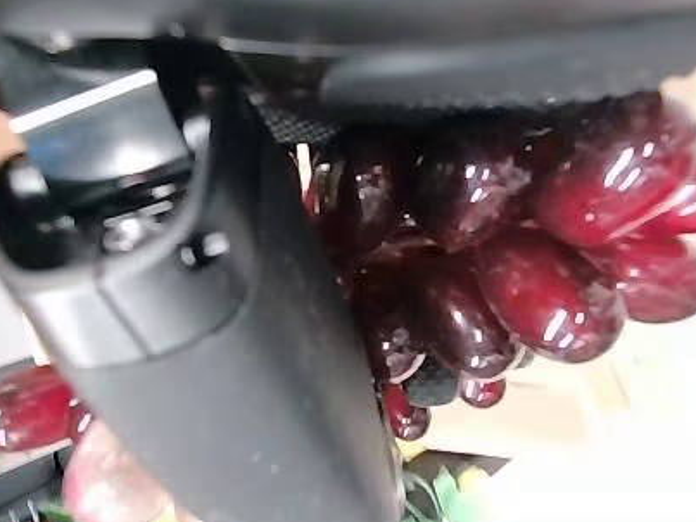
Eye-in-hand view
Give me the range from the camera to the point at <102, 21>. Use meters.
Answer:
0.05
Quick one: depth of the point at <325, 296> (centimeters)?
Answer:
8
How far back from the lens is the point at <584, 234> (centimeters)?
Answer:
9
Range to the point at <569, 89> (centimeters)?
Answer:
6
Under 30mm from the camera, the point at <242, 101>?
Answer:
No.
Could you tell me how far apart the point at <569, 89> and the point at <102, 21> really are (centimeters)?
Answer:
5
